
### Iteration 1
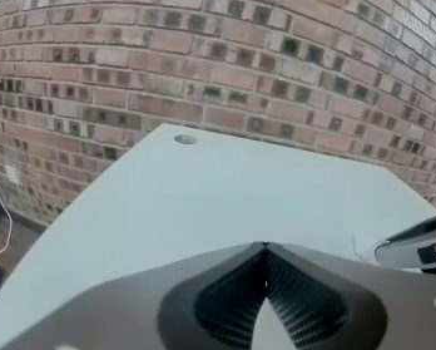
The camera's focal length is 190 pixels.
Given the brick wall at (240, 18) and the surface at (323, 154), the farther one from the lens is the surface at (323, 154).

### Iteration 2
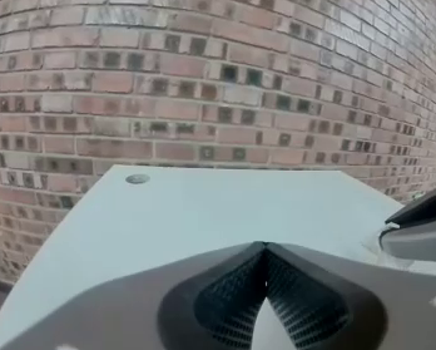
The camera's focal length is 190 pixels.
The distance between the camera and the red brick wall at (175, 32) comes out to 43.2 centimeters.
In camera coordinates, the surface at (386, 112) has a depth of 60.2 centimeters.

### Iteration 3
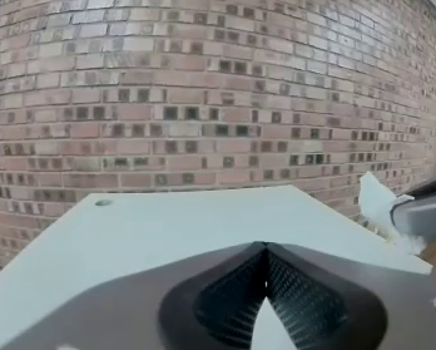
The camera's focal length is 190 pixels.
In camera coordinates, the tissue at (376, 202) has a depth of 12.6 centimeters.
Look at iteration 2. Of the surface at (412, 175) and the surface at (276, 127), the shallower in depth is the surface at (276, 127).

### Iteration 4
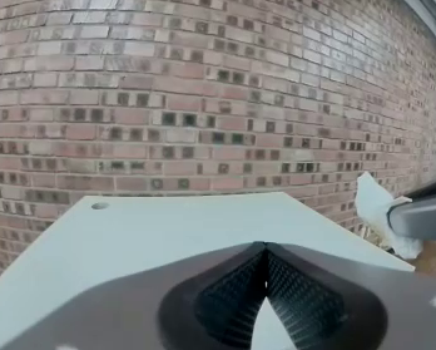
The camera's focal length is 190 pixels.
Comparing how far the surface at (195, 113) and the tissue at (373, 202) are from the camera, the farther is the surface at (195, 113).
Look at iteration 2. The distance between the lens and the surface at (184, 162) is 57.5 centimeters.
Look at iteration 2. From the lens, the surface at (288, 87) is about 52.3 centimeters away.
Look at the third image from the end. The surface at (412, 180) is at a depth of 80.9 centimeters.
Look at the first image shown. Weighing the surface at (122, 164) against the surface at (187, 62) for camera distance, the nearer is the surface at (122, 164).
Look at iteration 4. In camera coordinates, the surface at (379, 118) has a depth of 87.7 centimeters.
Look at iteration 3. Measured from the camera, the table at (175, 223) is 49.6 centimeters away.
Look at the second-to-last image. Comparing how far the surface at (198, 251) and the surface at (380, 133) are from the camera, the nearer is the surface at (198, 251).
